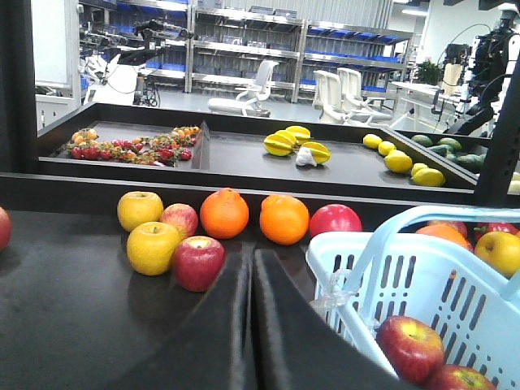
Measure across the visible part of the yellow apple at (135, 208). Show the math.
Physical size ≈ 7.8 cm
Edges: (118, 216), (160, 199)
Size in the image = sqrt((160 - 118)^2 + (216 - 199)^2) = 45 px
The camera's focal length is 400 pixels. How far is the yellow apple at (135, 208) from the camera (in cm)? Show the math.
Distance = focal length * physical size / size in the image = 400 * 7.8 / 45 = 69.3 cm
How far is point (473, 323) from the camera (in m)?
0.447
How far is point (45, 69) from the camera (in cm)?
133.8
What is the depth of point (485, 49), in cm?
247.9
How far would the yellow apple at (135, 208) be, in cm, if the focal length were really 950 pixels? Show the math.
Distance = focal length * physical size / size in the image = 950 * 7.8 / 45 = 164.7 cm
